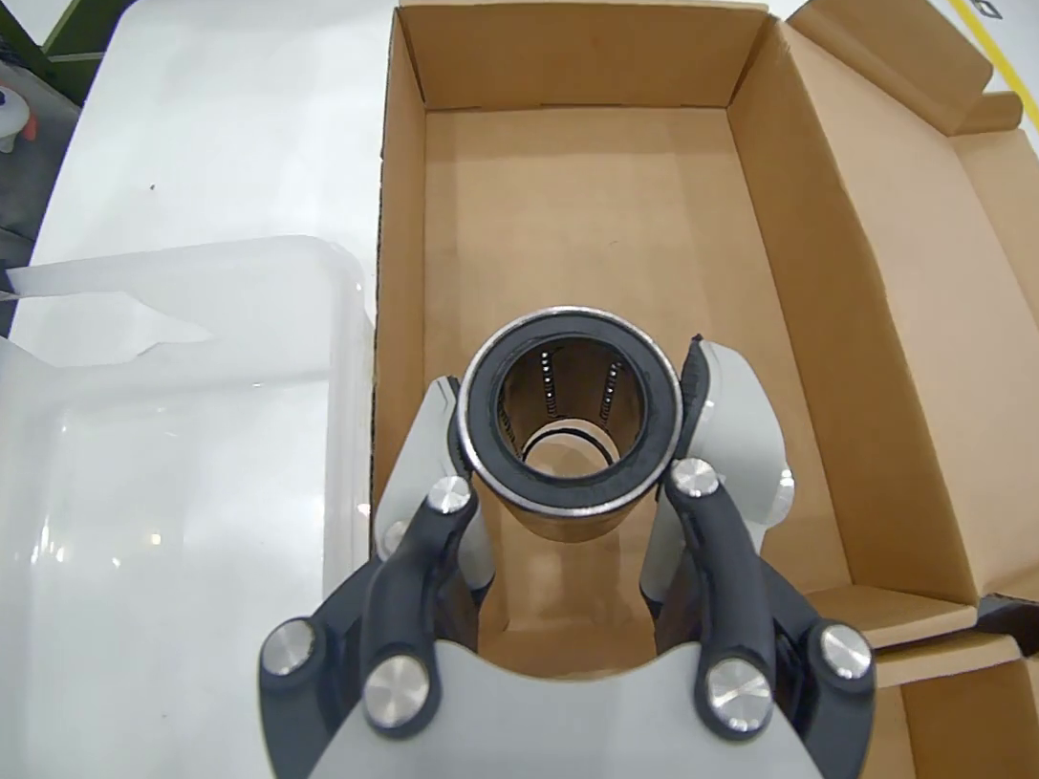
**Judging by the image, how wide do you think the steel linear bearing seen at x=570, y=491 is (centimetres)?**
5.2

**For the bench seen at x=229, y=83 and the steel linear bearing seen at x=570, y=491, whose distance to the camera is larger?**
bench

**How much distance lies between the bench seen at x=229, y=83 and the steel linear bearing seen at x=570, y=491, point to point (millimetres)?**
380

